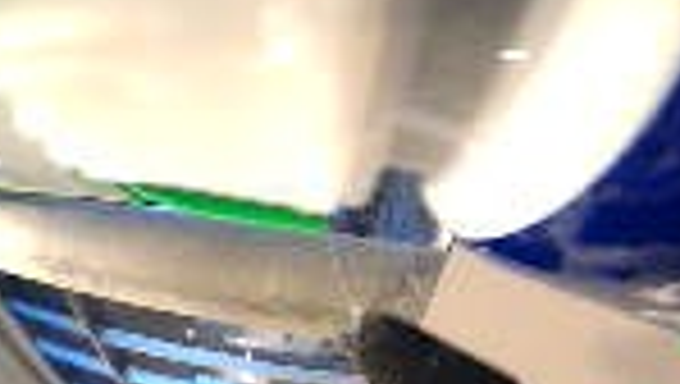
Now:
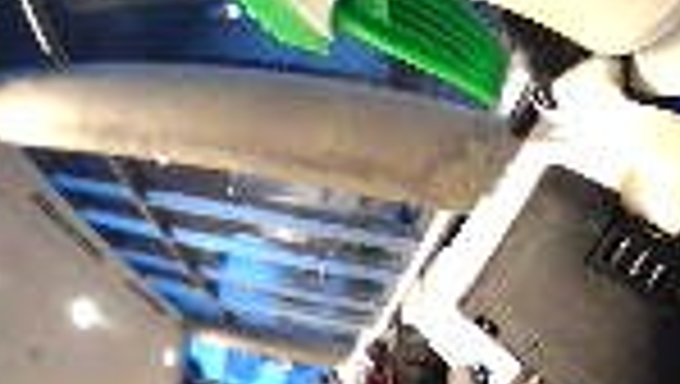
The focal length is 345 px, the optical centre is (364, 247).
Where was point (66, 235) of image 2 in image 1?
[18, 364]
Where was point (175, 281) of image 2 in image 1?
out of view
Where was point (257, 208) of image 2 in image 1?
[212, 350]
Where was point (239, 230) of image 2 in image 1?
[196, 373]
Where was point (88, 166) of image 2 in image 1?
[46, 297]
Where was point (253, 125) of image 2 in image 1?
[201, 270]
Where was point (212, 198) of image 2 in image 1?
[167, 340]
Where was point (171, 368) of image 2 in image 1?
out of view
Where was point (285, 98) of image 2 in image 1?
[232, 244]
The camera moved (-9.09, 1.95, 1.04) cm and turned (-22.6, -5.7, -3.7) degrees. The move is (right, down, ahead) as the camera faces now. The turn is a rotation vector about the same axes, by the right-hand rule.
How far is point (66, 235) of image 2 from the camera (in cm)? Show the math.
Same point in image 1: (18, 364)
Lens distortion: too large to triangulate
Estimated depth ≈ 350.5 cm
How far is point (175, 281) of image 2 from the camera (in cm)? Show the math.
Same point in image 1: out of view, so can't triangulate
Estimated depth ≈ 541.3 cm
